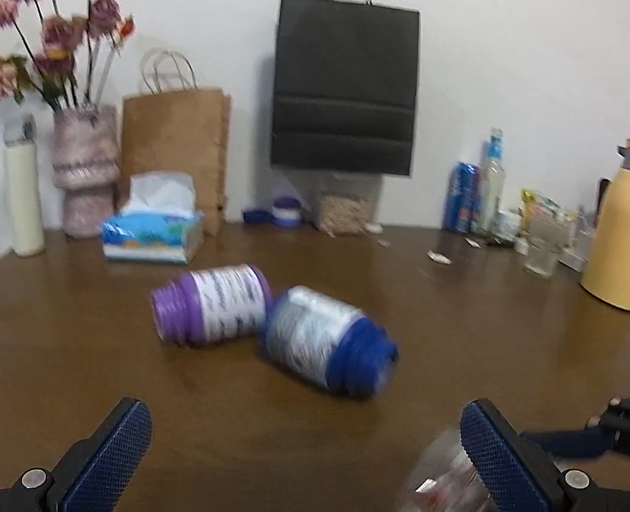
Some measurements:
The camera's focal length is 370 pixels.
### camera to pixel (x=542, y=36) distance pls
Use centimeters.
Along the camera's viewing axis, pixel (x=542, y=36) is 71.2 cm out.

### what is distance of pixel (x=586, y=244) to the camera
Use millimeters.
The z-distance from the camera to pixel (x=586, y=244) is 654 mm.

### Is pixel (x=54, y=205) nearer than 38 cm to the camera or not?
No

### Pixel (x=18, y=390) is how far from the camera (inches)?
The z-distance from the camera to pixel (x=18, y=390) is 8.4 in.

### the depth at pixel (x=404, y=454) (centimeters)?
The camera sees pixel (x=404, y=454) at a depth of 21.7 cm.

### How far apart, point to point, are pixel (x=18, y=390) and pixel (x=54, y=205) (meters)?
The distance of pixel (x=18, y=390) from pixel (x=54, y=205) is about 0.545 m.

